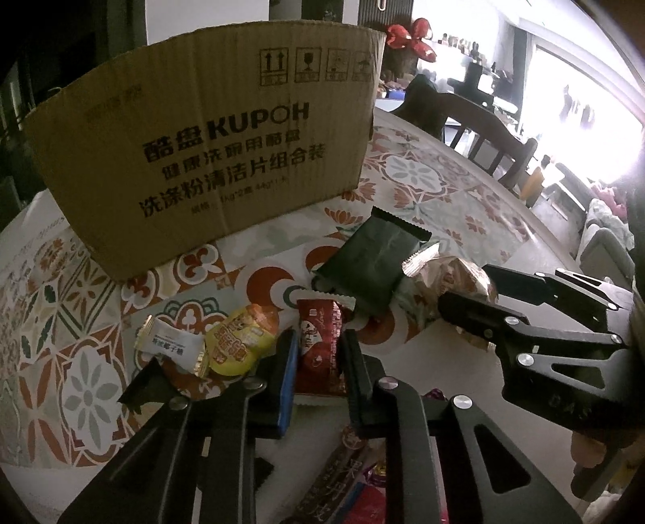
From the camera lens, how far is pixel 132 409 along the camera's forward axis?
0.094 metres

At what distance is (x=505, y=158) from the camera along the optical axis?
0.369 meters

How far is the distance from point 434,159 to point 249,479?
369 mm

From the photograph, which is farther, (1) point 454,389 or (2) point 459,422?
(1) point 454,389

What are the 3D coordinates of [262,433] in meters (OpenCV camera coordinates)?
(-0.017, 0.047, 0.062)

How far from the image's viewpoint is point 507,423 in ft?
0.341

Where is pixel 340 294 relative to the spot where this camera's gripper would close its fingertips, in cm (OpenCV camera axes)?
(1.3, -2.2, 2.2)

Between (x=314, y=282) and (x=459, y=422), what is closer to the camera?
(x=459, y=422)

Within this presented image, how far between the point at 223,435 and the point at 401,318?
12.6cm

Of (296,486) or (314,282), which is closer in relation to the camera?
(296,486)

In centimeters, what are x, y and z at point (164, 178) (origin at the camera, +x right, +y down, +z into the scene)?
(-9.0, -5.5, 11.6)

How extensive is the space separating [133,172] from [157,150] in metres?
0.018

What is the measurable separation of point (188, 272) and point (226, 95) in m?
0.121

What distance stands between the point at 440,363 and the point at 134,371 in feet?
0.625

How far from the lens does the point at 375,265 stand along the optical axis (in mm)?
159

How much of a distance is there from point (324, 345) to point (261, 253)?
0.292ft

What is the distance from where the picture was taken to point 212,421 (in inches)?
2.42

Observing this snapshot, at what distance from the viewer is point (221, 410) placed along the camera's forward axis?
0.061m

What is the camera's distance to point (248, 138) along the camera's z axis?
128 millimetres

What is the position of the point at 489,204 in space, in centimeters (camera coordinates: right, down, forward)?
(20.4, -8.3, 23.9)

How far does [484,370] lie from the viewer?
128 mm

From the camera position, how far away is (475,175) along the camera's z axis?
28.2cm

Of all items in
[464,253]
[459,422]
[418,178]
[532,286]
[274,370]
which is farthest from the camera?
[418,178]

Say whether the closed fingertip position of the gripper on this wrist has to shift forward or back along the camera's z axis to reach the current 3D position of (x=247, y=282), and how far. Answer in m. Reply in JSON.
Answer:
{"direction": "forward", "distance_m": 0.029}

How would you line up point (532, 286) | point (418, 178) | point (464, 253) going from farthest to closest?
point (418, 178) > point (464, 253) > point (532, 286)

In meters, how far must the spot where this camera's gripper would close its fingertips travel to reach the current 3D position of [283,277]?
0.052

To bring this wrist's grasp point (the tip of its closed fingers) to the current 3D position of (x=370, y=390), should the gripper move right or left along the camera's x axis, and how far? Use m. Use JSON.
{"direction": "right", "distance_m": 0.017}
